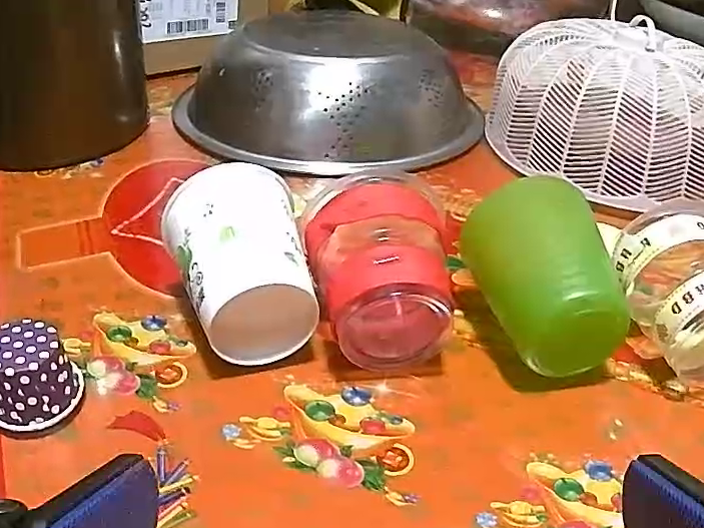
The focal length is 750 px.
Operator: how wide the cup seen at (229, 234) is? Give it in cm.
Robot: 5.7 cm.
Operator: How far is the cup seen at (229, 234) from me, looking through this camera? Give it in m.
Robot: 0.330 m.
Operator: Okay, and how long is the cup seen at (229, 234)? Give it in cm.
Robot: 9.9 cm.
